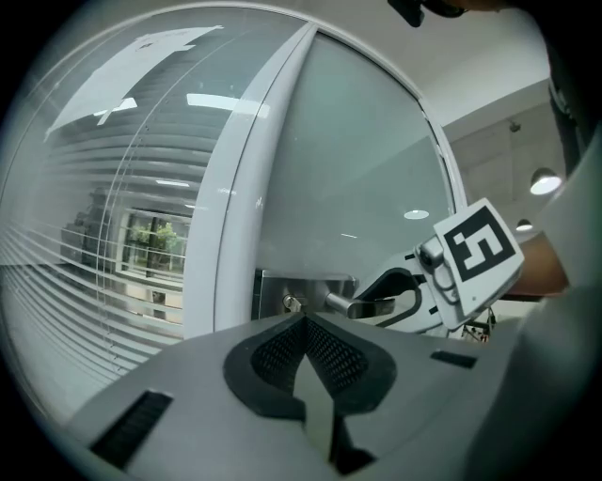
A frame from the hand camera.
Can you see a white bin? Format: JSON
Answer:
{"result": false}
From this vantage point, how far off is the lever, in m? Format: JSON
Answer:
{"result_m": 0.174}
